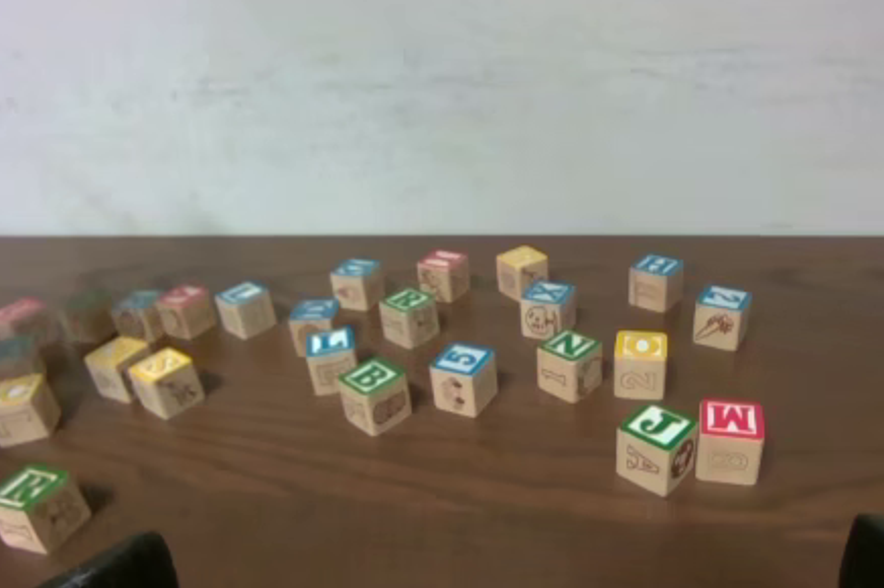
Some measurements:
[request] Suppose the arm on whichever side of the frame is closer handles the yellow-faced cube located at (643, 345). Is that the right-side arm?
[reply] yes
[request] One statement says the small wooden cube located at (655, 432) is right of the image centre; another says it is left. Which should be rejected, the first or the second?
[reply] the second
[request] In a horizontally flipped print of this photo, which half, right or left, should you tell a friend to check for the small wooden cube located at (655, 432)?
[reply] left
